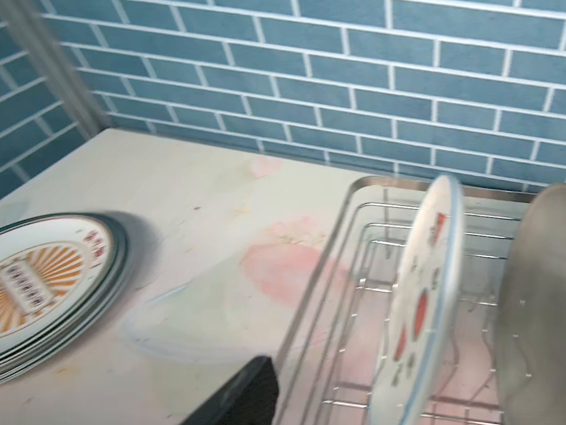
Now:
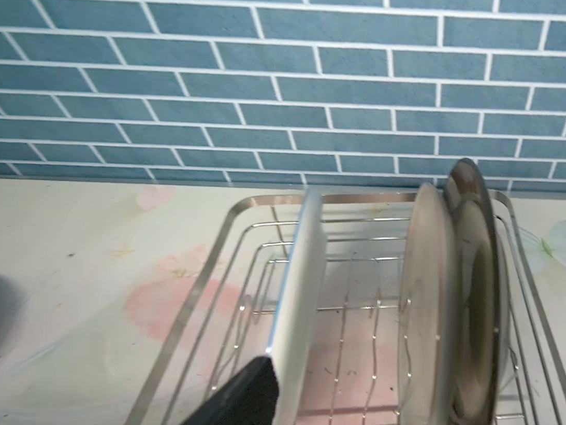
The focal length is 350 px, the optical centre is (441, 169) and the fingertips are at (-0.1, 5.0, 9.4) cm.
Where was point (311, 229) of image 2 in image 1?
[458, 215]
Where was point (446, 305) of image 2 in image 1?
out of view
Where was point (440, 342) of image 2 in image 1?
out of view
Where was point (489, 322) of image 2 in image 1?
out of view
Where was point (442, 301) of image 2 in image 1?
out of view
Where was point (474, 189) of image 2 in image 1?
out of view
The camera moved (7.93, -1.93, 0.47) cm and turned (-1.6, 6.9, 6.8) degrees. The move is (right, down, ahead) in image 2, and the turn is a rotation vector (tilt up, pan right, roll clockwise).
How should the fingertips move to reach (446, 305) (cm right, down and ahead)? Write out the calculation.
Match in image 1: out of view, so can't triangulate
Estimated depth ~ 21.5 cm
Right of the camera ~ 0.3 cm
Down from the camera ~ 7.7 cm
Offset = (right, down, depth) - fingertips = (0.3, 7.7, 21.5) - (-0.1, 5.0, 9.4) = (0.4, 2.7, 12.1) cm
If I closed now, would that point be between the fingertips? no
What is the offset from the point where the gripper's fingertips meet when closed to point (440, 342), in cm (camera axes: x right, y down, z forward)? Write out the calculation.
Match in image 1: out of view, so can't triangulate
Estimated depth ~ 21.1 cm
Right of the camera ~ -0.1 cm
Down from the camera ~ 9.7 cm
Offset = (right, down, depth) - fingertips = (-0.1, 9.7, 21.1) - (-0.1, 5.0, 9.4) = (0.0, 4.7, 11.7) cm
If I closed now, would that point be between the fingertips? no
